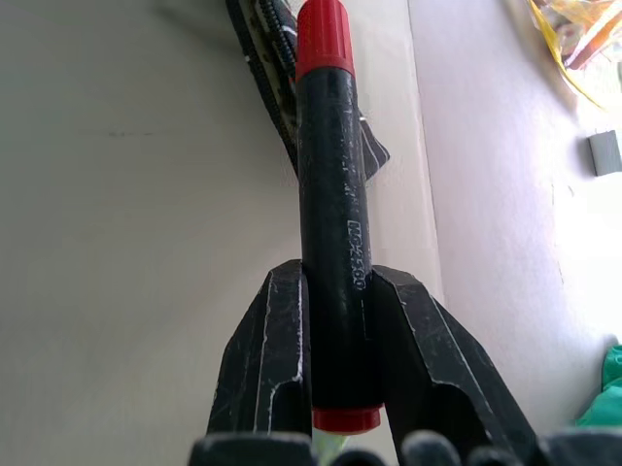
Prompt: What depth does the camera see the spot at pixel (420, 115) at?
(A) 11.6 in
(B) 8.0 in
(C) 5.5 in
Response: A

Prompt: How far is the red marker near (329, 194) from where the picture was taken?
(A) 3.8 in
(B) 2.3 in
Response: A

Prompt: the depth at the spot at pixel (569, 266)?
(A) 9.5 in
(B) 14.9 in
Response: B

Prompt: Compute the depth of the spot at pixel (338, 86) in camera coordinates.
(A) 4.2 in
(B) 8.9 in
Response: A

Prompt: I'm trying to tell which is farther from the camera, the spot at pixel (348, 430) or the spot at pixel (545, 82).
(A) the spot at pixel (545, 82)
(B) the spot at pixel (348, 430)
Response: A

